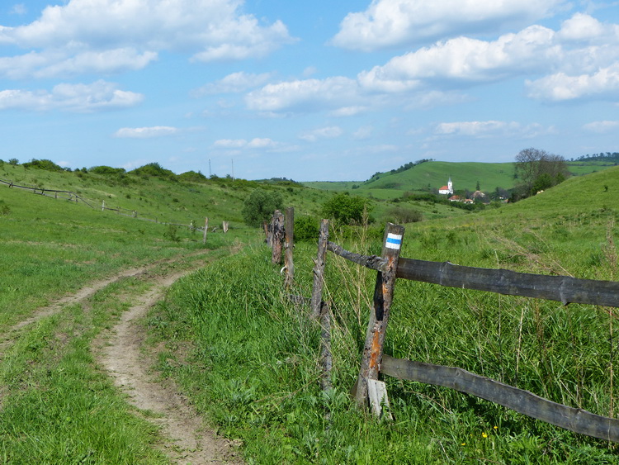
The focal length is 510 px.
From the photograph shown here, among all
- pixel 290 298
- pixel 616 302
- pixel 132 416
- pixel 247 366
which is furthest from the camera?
pixel 290 298

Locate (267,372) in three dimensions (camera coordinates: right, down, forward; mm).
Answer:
(-476, 1593, 5879)

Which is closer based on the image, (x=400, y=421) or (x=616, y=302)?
(x=616, y=302)

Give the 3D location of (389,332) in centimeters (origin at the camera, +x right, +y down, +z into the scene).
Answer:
(93, 116, 599)

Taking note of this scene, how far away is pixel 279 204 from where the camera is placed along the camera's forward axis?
5984 cm

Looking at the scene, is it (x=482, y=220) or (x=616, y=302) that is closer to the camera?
(x=616, y=302)

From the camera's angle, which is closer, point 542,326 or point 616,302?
point 616,302

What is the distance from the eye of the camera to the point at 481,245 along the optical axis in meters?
15.6

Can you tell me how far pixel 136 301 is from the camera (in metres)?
12.1

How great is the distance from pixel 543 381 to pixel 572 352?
2.71ft

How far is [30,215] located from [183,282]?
31.1 m

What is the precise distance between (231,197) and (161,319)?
69.0 m

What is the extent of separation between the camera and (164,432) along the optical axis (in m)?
5.10

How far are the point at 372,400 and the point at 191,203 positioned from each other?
2547 inches

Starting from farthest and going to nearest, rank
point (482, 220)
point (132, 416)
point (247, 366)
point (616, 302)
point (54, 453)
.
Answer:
point (482, 220) → point (247, 366) → point (132, 416) → point (54, 453) → point (616, 302)

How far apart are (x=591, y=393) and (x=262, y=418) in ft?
9.67

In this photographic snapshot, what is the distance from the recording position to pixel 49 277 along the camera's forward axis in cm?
1370

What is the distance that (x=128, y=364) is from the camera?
23.6 feet

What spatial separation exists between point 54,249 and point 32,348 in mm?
14409

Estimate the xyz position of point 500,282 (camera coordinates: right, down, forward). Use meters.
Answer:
(1.46, 0.39, 3.94)

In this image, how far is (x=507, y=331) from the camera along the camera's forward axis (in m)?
6.15

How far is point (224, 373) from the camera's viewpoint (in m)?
6.29

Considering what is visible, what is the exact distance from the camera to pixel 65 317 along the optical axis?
9.70m
